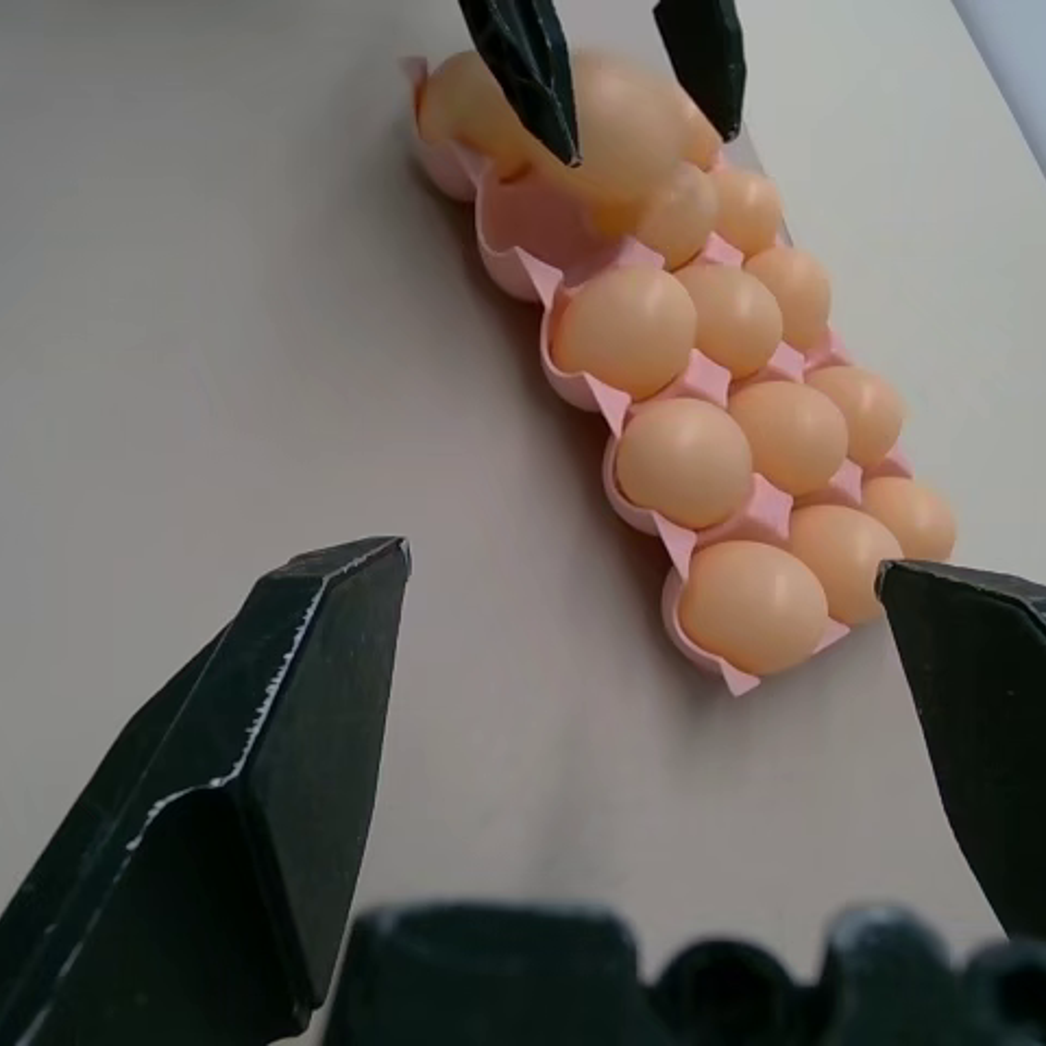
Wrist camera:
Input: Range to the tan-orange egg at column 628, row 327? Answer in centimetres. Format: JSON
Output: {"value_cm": 26.2}
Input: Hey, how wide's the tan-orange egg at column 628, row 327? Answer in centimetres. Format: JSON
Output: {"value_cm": 4.0}
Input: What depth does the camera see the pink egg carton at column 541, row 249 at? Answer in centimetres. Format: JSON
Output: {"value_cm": 29.0}
